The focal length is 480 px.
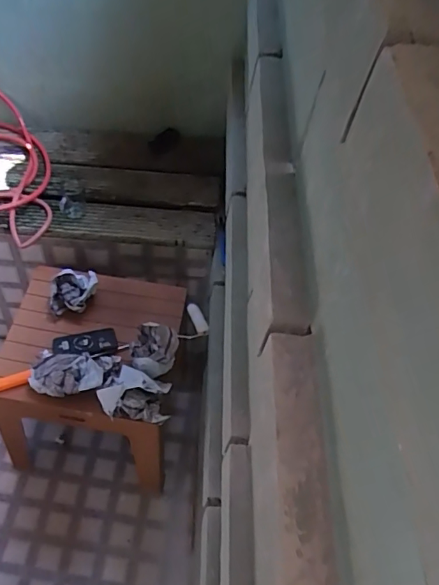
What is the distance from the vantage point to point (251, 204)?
1.176m

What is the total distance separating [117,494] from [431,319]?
4.707ft

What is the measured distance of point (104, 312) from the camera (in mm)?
1324

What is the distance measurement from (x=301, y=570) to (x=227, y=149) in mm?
1213

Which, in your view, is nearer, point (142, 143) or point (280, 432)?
point (280, 432)

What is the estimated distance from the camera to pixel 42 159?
1557mm

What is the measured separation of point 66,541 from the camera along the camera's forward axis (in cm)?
130.0

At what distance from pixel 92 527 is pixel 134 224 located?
0.936 meters

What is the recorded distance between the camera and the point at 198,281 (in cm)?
155.5

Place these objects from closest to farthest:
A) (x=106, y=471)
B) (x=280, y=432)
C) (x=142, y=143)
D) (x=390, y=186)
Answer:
(x=390, y=186) < (x=280, y=432) < (x=106, y=471) < (x=142, y=143)

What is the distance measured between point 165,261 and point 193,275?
99mm

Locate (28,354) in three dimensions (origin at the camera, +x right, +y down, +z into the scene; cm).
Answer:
(-50.7, 16.9, 120.1)

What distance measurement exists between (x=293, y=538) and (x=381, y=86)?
33.1cm

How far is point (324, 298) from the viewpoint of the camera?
1.711 feet

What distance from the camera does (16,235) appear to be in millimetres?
1390

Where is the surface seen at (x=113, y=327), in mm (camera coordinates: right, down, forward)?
(-303, 109, 1317)

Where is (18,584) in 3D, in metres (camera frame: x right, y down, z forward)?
(-0.585, 0.844, 1.196)

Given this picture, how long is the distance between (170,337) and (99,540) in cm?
70.3

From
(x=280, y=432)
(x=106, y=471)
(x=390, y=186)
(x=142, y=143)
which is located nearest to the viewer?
(x=390, y=186)

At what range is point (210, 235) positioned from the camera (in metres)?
1.493

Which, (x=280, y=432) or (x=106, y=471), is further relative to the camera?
(x=106, y=471)

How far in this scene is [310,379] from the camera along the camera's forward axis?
1.624 ft
